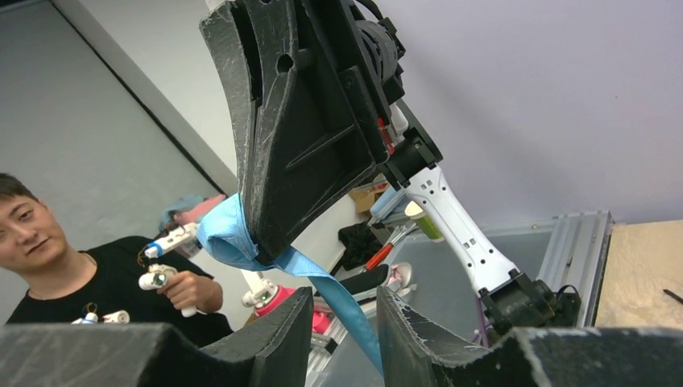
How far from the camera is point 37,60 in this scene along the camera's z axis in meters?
2.296

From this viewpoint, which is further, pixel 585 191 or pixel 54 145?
pixel 54 145

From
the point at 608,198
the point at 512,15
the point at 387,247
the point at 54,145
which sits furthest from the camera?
the point at 54,145

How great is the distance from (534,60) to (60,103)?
2886mm

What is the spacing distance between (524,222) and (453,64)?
15.07 inches

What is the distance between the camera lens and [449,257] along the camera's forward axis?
837 mm

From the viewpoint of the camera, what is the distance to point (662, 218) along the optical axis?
1.928 feet

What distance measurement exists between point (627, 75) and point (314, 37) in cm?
53.7

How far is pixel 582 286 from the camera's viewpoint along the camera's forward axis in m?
0.560

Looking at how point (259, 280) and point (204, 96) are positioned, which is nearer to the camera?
point (259, 280)

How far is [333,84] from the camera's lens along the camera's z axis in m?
0.169

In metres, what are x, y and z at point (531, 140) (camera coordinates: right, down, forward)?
(0.337, -0.105, 0.638)

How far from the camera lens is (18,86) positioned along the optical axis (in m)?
2.227

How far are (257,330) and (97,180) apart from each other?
2.839 metres

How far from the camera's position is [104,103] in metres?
2.464

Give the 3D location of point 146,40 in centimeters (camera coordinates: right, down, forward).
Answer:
(-143.1, -112.1, 246.6)

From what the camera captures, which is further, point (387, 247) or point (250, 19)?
point (387, 247)

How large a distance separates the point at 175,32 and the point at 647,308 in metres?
3.036

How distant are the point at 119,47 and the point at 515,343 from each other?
299.4 centimetres

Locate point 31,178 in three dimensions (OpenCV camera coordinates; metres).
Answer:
(-2.005, -0.123, 2.186)

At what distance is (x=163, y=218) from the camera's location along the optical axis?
2552 mm

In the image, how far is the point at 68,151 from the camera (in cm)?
231.0

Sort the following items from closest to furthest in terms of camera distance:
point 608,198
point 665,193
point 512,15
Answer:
1. point 512,15
2. point 665,193
3. point 608,198
